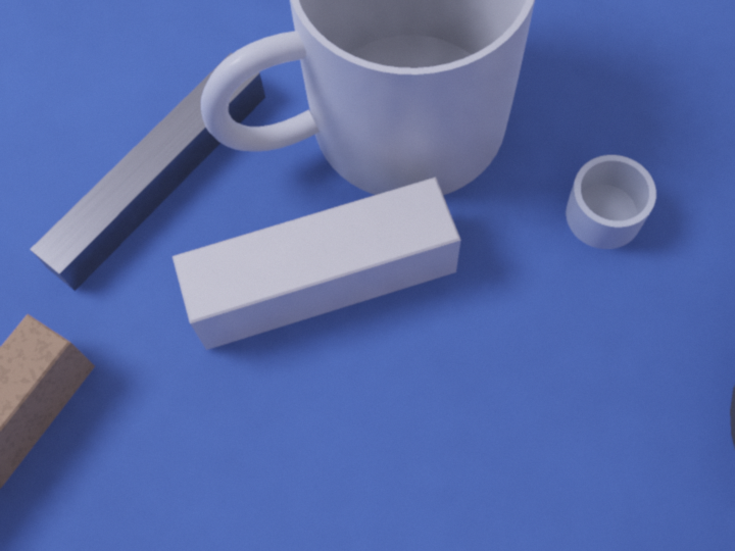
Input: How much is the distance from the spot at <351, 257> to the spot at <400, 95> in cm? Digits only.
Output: 6.4
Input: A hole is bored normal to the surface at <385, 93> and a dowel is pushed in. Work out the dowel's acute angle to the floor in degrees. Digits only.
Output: 0
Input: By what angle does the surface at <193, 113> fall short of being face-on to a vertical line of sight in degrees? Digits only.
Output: 0
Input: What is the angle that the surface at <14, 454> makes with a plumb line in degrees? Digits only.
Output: 0
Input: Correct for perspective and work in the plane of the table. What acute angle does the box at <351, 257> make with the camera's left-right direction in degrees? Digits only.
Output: 18
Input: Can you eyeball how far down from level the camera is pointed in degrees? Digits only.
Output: 67
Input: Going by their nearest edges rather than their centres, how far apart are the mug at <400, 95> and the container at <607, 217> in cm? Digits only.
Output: 3.5
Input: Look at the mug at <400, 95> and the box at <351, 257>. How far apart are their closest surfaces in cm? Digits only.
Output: 0.7
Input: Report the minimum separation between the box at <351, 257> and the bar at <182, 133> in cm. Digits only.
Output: 3.6
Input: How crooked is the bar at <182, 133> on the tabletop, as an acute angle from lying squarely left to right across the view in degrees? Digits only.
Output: 51
